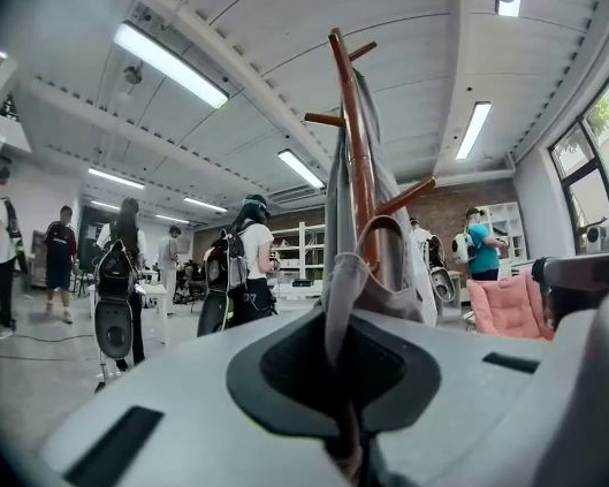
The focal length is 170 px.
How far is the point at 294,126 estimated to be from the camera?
6.199 feet

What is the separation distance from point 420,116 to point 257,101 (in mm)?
2088

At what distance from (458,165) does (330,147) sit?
267.1 centimetres

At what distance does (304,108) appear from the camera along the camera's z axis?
68.35 inches

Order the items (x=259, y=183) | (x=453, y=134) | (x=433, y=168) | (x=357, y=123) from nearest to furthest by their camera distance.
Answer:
(x=357, y=123) → (x=453, y=134) → (x=433, y=168) → (x=259, y=183)

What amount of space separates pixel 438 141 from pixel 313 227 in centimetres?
293.8

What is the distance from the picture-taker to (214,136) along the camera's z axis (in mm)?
2139

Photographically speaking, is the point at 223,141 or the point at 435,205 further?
the point at 435,205

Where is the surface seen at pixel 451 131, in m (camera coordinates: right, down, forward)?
(1.973, -1.497, 1.563)

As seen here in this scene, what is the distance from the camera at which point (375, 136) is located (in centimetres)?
31.6

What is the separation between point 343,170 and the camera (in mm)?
300

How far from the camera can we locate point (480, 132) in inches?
60.32

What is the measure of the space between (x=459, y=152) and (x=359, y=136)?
277.2 centimetres

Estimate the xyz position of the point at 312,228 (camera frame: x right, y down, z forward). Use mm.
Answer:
(174, -330, 3824)

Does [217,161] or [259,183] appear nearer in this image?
[217,161]

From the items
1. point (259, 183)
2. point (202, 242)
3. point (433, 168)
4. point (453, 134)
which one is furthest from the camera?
point (202, 242)

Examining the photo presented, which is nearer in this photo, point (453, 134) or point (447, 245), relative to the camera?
point (453, 134)

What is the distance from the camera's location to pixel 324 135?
2217mm

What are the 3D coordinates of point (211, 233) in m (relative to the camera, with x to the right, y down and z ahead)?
(-2.813, -0.270, 5.022)

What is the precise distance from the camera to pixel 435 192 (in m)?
2.919

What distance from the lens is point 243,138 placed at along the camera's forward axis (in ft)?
7.373

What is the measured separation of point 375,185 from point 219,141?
2808 mm

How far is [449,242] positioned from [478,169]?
170.9 cm
